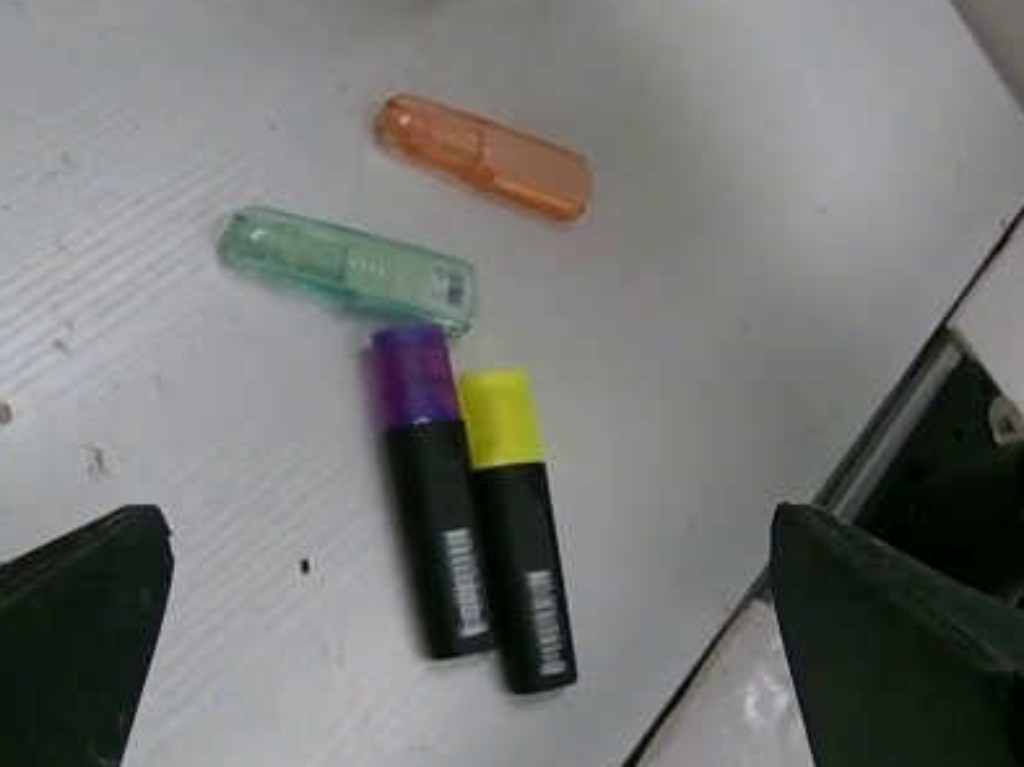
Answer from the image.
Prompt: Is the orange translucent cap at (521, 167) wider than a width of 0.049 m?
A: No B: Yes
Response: A: No

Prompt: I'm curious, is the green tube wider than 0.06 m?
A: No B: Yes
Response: A: No

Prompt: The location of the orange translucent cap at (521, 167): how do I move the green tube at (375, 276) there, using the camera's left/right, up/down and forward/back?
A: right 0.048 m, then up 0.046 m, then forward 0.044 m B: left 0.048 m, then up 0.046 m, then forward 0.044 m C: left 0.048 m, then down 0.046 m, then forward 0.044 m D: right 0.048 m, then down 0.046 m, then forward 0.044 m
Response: A: right 0.048 m, then up 0.046 m, then forward 0.044 m

